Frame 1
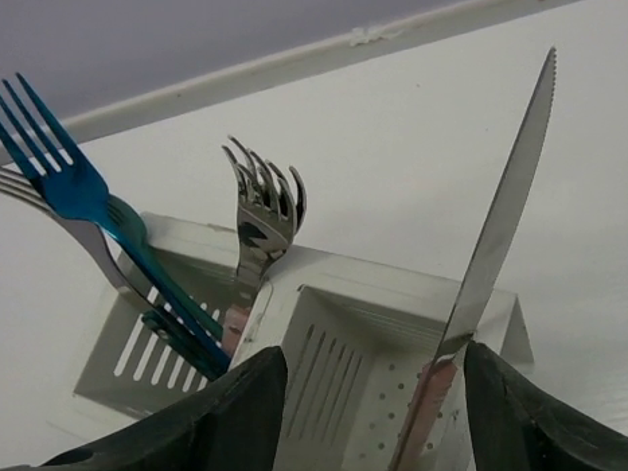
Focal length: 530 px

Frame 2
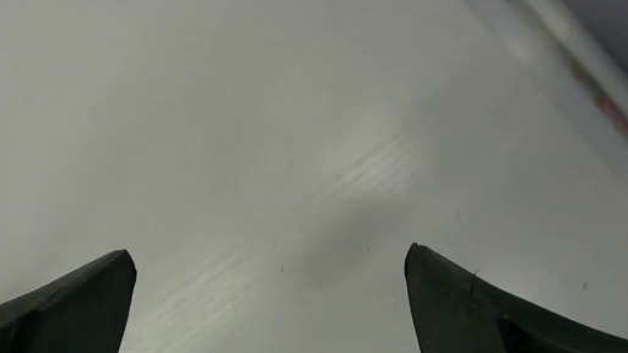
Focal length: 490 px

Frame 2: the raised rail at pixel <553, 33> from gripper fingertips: 247 millimeters
